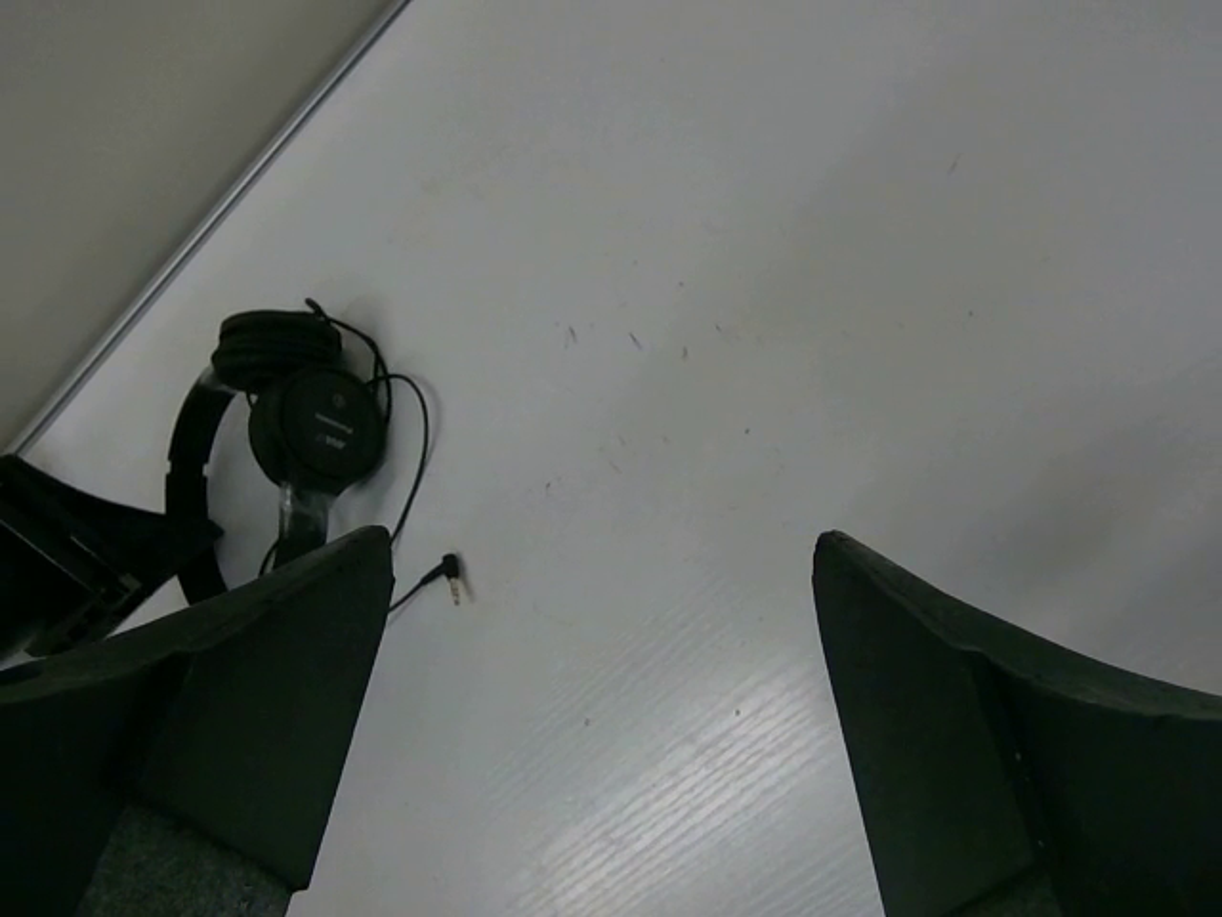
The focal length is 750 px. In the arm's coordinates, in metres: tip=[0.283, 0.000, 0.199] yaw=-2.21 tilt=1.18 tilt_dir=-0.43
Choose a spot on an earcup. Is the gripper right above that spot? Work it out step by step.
Earcup: pixel (316, 428)
Spot straight below the gripper: (823, 605)
Offset right in the image ≈ -0.244 m
Offset up in the image ≈ 0.092 m
Image right, in the arm's axes = (cos(yaw), sin(yaw)) = (cos(-2.21), sin(-2.21)) = (-0.597, -0.803)
Image up, in the arm's axes = (-sin(yaw), cos(yaw)) = (0.803, -0.597)
Move = offset right · image right + offset up · image up = -0.244 · (-0.597, -0.803) + 0.092 · (0.803, -0.597) = (0.220, 0.141) m
Goal = tip + move = (0.283, 0.000) + (0.220, 0.141) = (0.503, 0.141) m
Length of the move = √(0.220² + 0.141²) = 0.261 m
Lined up (within 0.02 m)? 0.261 ≥ 0.02, so no
